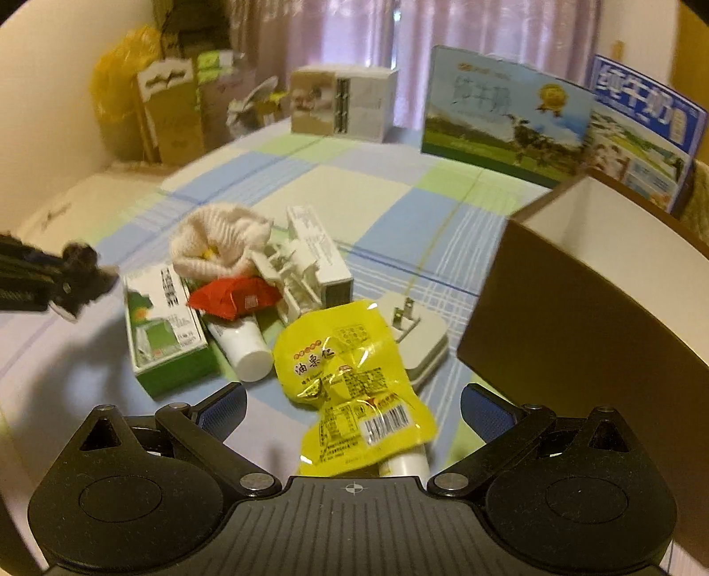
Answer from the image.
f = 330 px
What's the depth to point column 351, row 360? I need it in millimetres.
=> 190 millimetres, roughly.
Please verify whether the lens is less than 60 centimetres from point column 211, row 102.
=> Nope.
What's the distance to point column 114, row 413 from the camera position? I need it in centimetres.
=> 7.2 centimetres, roughly.
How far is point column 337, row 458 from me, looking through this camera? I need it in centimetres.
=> 16.3 centimetres, roughly.
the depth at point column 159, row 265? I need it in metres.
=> Roughly 0.243 metres from the viewpoint.
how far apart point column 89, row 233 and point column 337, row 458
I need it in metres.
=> The distance is about 0.423 metres.
